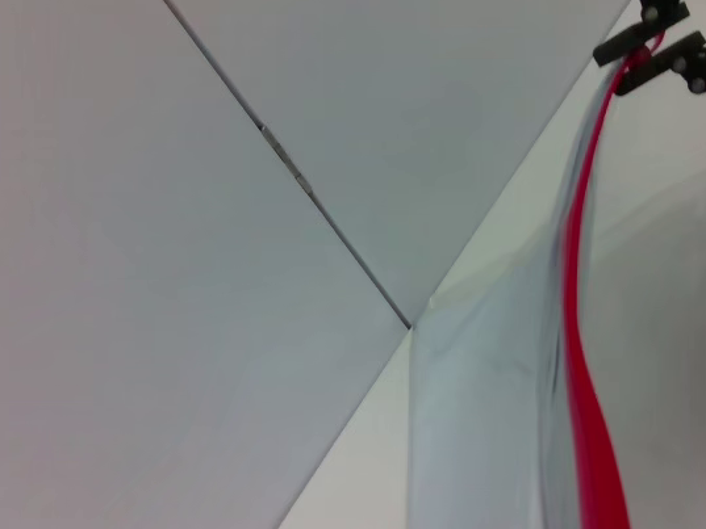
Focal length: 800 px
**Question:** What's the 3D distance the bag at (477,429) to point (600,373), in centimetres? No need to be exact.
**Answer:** The distance is about 6 cm.

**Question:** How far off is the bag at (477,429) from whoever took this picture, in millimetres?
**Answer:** It's about 398 mm away.

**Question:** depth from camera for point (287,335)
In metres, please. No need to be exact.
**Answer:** Estimated at 0.41 m.

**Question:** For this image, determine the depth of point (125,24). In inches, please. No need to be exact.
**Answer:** 13 in.

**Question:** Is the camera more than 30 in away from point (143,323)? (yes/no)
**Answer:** no

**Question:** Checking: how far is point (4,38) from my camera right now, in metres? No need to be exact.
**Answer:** Its depth is about 0.30 m.

